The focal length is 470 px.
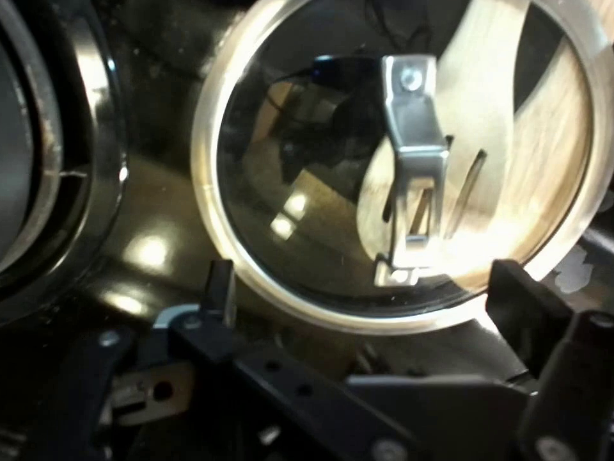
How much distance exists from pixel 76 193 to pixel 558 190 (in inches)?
8.47

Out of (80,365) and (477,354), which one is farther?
(477,354)

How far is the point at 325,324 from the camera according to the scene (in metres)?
0.24

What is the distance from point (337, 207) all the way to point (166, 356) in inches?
5.19

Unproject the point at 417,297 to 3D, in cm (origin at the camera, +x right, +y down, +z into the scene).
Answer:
(5.7, 3.5, 24.7)

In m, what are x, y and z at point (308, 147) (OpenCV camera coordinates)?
(0.000, -0.037, 0.210)

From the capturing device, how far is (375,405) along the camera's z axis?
89mm

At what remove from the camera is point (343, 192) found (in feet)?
0.73

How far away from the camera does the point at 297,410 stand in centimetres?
8.0

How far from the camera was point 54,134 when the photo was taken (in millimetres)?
183

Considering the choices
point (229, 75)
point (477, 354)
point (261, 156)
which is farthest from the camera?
point (477, 354)

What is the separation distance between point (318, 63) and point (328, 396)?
14.7cm

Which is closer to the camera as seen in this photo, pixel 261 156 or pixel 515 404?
pixel 515 404

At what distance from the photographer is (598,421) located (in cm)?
7.9

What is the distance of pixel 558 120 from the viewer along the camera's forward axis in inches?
7.89

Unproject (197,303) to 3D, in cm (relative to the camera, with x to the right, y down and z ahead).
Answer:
(-5.8, 3.8, 24.4)

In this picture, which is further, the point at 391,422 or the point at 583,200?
the point at 583,200

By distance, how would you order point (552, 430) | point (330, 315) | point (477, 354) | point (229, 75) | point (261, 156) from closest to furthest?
point (552, 430) → point (229, 75) → point (261, 156) → point (330, 315) → point (477, 354)

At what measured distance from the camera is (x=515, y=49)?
0.19 meters

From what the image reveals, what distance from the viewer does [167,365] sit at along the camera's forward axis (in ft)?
0.36

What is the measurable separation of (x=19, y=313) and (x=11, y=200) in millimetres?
93

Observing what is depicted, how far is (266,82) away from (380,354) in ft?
0.54

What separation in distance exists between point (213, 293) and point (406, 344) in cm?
16.7
